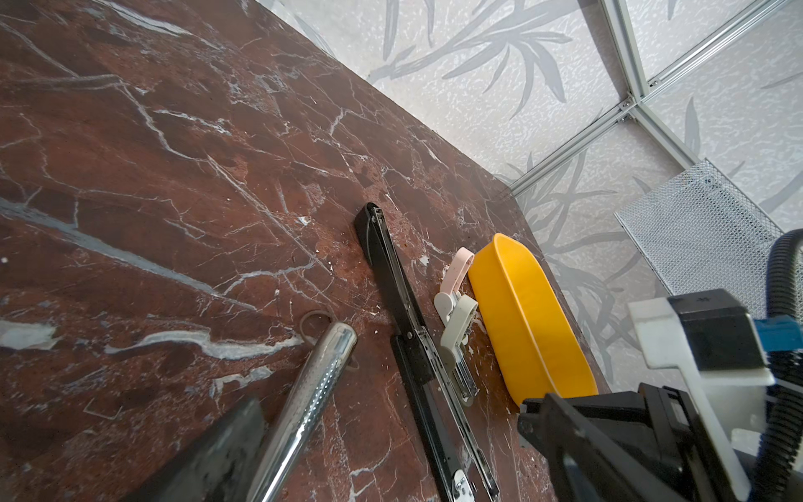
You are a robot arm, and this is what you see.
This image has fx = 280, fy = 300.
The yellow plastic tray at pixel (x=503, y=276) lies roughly 326 mm from the fingertips.
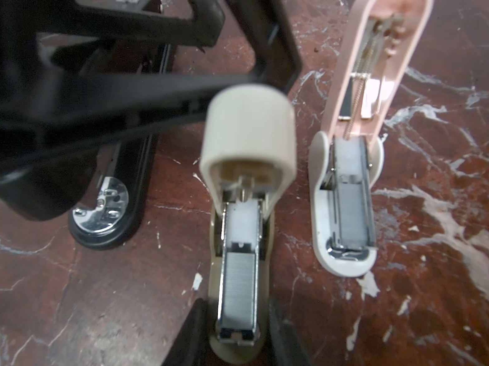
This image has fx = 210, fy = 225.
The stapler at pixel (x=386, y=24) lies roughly 122 mm from the fingertips.
